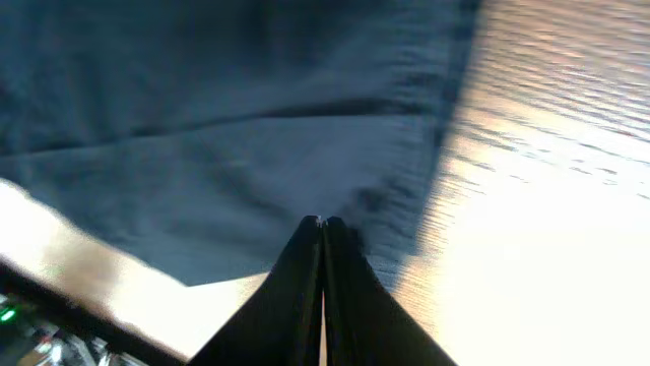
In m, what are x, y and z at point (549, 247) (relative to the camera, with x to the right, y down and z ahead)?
(0.096, 0.028, 0.137)

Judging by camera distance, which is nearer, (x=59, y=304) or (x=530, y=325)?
(x=530, y=325)

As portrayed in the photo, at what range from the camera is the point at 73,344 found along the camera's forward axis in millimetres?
382

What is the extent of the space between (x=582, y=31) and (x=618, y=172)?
0.051 meters

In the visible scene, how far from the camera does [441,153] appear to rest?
133 millimetres

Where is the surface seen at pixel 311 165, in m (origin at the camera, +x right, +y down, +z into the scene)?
(-0.005, -0.008, 0.158)

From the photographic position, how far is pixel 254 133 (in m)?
0.160

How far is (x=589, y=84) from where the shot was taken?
105 millimetres

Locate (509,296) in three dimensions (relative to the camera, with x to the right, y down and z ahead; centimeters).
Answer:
(9.0, 5.5, 15.7)

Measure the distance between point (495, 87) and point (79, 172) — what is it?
0.859 feet

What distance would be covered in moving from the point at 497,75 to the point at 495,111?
1.3 cm

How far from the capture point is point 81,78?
185mm

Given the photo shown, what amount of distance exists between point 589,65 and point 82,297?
47.5 cm

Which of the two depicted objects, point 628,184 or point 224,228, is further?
point 224,228

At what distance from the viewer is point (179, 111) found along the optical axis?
170mm

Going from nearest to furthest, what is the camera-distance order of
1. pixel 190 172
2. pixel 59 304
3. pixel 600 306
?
1. pixel 600 306
2. pixel 190 172
3. pixel 59 304

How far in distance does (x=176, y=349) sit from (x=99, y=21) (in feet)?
1.049

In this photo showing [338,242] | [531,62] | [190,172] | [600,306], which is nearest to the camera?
[338,242]

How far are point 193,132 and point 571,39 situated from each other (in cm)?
16.3

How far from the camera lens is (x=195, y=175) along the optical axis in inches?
7.47

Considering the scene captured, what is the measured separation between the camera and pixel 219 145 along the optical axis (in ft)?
0.564

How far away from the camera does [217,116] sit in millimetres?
163
